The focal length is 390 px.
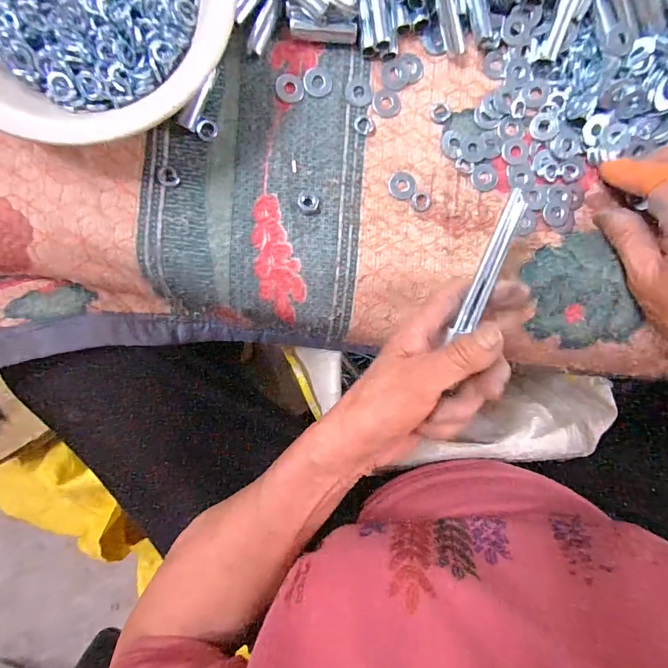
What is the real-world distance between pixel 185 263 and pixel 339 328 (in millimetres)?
114

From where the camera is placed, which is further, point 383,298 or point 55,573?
point 55,573

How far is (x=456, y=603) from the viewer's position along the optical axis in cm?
20.2

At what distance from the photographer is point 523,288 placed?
23.8cm

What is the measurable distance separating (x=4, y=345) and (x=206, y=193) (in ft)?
0.52

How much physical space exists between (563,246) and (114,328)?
0.32 m

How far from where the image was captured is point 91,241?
23.2 centimetres

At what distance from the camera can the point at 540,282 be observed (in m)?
0.27

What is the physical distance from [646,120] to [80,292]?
401 mm

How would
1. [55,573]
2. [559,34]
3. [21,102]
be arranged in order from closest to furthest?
1. [21,102]
2. [559,34]
3. [55,573]

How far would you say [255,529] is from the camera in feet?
0.85

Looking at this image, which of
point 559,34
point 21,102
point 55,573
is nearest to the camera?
point 21,102

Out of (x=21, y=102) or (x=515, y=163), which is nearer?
(x=21, y=102)

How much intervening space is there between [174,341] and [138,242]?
96 millimetres

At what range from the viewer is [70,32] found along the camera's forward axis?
0.21 meters

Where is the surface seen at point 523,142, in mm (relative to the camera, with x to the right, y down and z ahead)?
(131, -133, 268)

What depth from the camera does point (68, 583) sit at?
2.727 ft

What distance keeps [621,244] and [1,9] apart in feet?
1.27

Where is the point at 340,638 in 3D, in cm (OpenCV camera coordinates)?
(0.3, 15.4, 19.5)

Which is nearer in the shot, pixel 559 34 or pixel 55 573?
pixel 559 34

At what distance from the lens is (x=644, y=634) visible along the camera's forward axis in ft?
0.60

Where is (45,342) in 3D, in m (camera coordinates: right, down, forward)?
(-0.189, 0.006, 0.253)

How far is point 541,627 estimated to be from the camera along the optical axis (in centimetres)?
18.8
